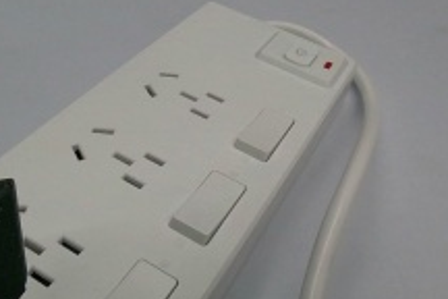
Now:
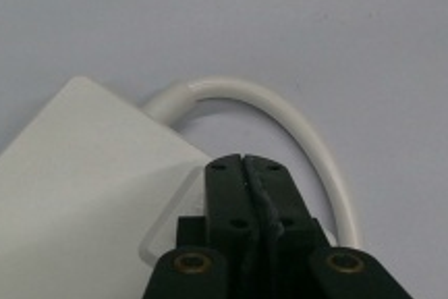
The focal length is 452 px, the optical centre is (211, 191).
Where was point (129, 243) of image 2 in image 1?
[250, 53]
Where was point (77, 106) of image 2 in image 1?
[213, 11]
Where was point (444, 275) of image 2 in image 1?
[423, 109]
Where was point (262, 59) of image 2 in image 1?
[297, 23]
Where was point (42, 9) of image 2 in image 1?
[174, 1]
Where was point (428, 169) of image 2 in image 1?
[403, 68]
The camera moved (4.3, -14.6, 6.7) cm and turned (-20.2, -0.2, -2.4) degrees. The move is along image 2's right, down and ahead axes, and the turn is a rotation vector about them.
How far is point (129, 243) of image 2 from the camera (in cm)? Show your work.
Same point in image 1: (250, 53)
Lens distortion: small
With the camera's turn undone = (250, 53) rotated by (20.2, 0.2, 2.4) degrees = (270, -149)
Parallax in y = -149 - 243 = -392 px
Pixels from centre = -149 - 191 = -340 px
Depth = (focal length * move down - pixels from centre * move ahead) / parallax = (452 * (-14.6) - (-340) * 6.7) / (-392) = (-6599.2 - (-2278)) / (-392) = -4321.2 / (-392) = 11.0 cm
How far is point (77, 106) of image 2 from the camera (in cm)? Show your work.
Same point in image 1: (213, 11)
Lens distortion: small
With the camera's turn undone = (213, 11) rotated by (20.2, 0.2, 2.4) degrees = (229, -214)
Parallax in y = -214 - 106 = -320 px
Pixels from centre = -214 - 191 = -405 px
Depth = (focal length * move down - pixels from centre * move ahead) / parallax = (452 * (-14.6) - (-405) * 6.7) / (-320) = (-6599.2 - (-2713.5)) / (-320) = -3885.7 / (-320) = 12.1 cm
